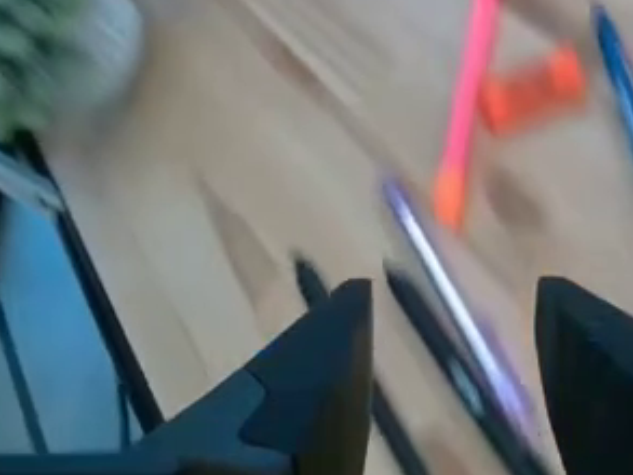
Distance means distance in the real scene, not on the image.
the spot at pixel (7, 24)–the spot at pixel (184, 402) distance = 26 cm.
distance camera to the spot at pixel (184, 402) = 45 cm.
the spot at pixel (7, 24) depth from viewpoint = 46 cm.
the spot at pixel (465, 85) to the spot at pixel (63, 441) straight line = 246 cm.
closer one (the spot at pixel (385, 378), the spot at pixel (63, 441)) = The spot at pixel (385, 378).
